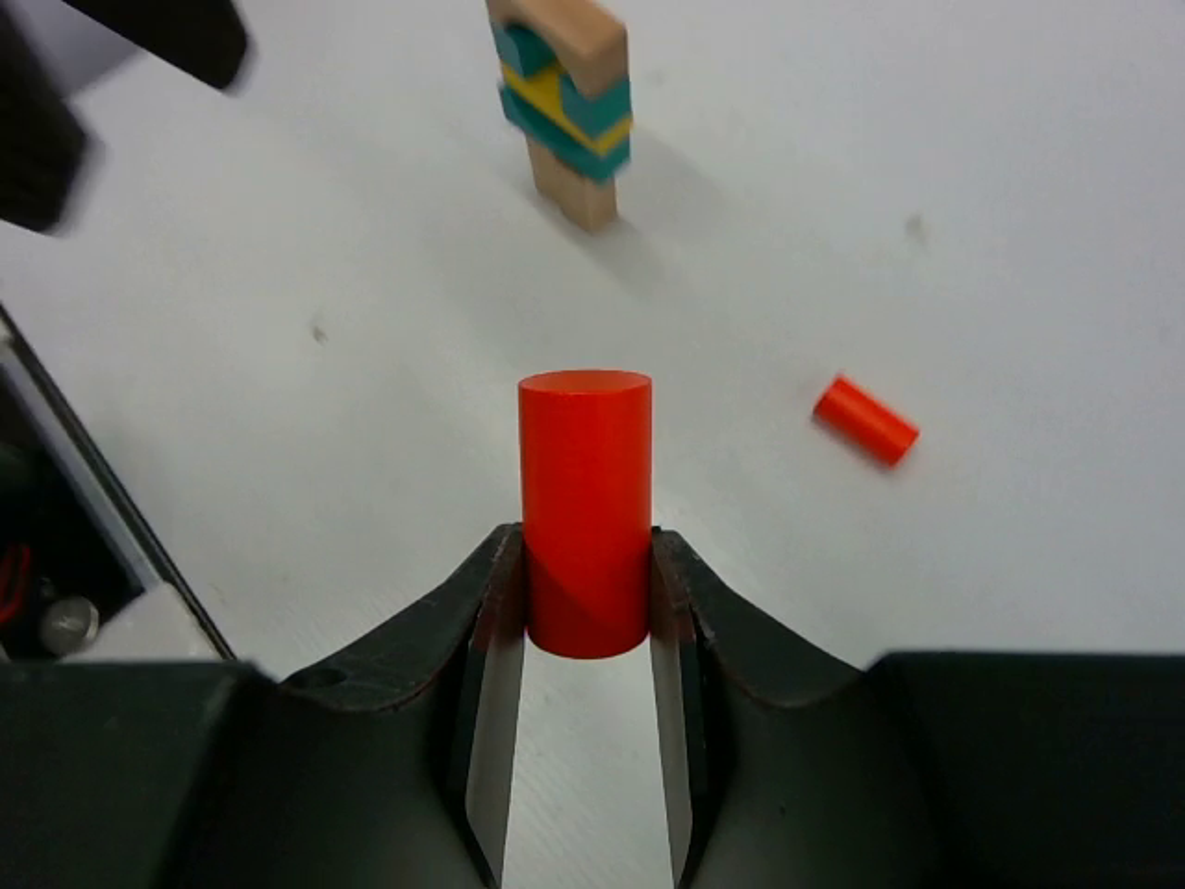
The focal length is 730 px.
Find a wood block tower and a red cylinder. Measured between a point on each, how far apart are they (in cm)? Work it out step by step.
Wood block tower: at (561, 112), depth ≈ 36.2 cm
Red cylinder: at (586, 500), depth ≈ 12.3 cm
Difference in the image plane ≈ 17.5 cm
Depth difference = 36.2 − 12.3 = 23.9 cm
Distance = √(difference in the image plane² + depth difference²) = √(17.5² + 23.9²) = 29.6 cm
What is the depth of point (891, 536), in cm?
36.2
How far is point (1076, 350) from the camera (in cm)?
38.8
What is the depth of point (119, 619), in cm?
37.7
